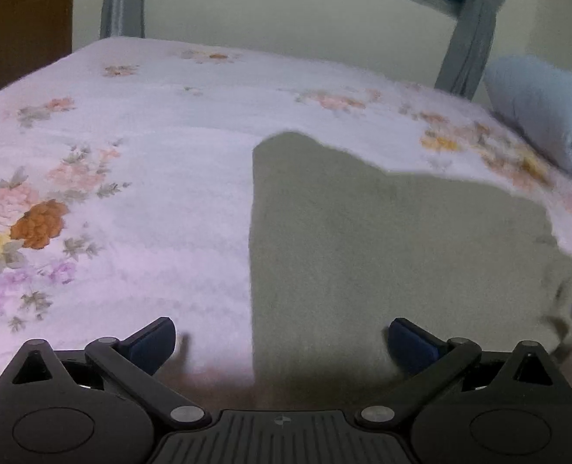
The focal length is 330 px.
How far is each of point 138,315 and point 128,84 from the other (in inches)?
17.80

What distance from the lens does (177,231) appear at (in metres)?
0.208

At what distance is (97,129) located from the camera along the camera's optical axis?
315 mm

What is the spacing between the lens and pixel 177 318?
0.509ft

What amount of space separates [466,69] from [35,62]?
2.227 metres

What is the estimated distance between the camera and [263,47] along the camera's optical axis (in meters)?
1.306

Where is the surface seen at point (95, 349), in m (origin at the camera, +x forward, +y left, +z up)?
(0.080, 0.056, -0.034)

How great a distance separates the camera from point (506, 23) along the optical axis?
45.69 inches

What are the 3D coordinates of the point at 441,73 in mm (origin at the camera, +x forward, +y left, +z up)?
(1383, -793, 817)

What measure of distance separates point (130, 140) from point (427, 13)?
5.199 ft

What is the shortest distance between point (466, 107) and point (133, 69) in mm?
973

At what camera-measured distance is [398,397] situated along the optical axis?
0.205 feet

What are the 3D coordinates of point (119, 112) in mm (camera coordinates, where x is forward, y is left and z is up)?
(358, 212, 155)

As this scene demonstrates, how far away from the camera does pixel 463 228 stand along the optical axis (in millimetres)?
213

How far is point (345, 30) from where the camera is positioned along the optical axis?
1.272m

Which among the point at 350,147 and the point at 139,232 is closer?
the point at 139,232

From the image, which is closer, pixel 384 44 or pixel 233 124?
pixel 233 124

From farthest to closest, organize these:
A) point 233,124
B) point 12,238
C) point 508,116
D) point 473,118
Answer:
point 508,116
point 473,118
point 233,124
point 12,238

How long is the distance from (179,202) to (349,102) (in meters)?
0.395

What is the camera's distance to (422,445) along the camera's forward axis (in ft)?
0.145

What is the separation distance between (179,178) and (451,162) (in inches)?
14.10

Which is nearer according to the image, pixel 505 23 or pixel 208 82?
pixel 208 82

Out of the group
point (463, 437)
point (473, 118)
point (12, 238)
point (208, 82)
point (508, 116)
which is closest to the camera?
point (463, 437)
